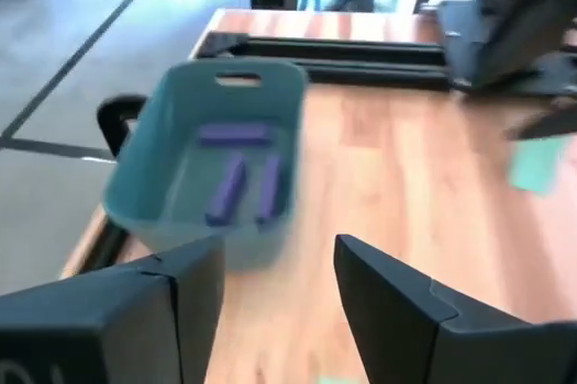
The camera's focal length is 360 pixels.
> How far does the hand need to go straight ahead to be even with the bin at <204, 187> in mm? Roughly is fine. Just the number.
238
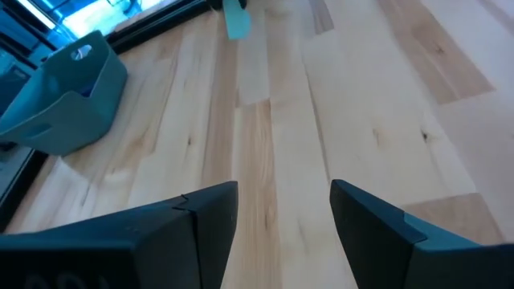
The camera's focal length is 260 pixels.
> How far does the hand need to go straight ahead to be even with the teal bin at <65, 96> in mm? Roughly is fine. Just the number.
232
